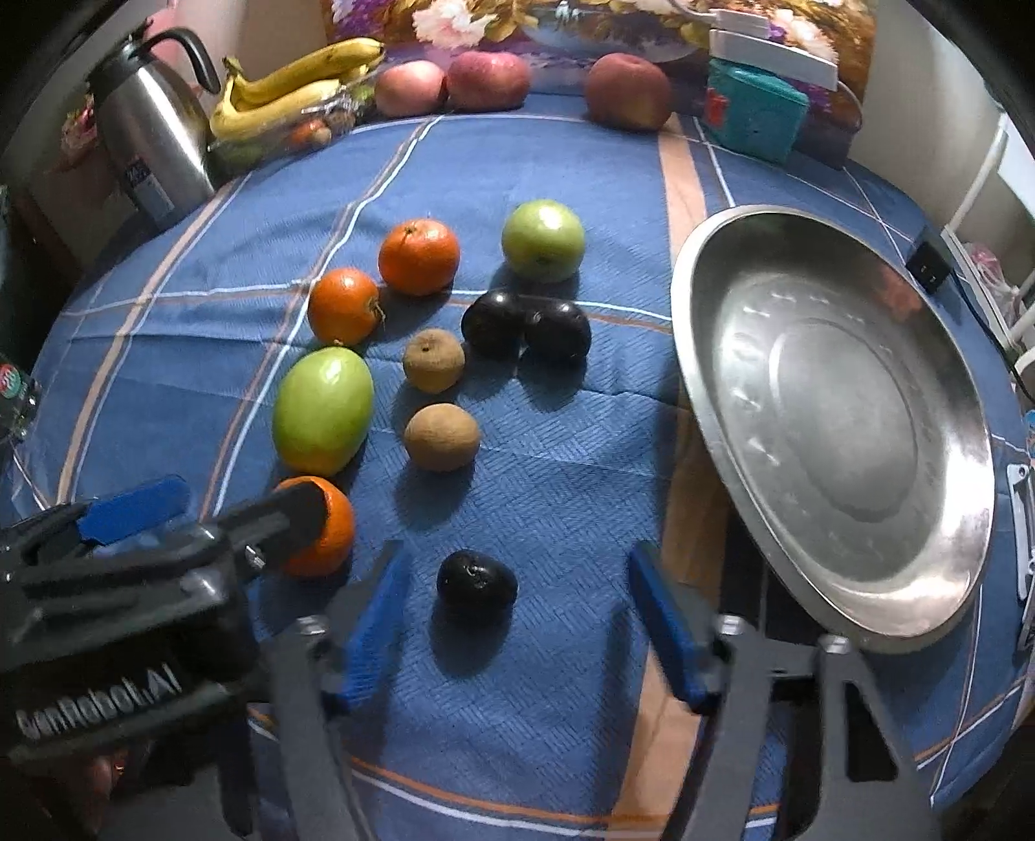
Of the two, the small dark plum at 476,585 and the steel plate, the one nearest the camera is the small dark plum.
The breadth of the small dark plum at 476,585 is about 25 millimetres.
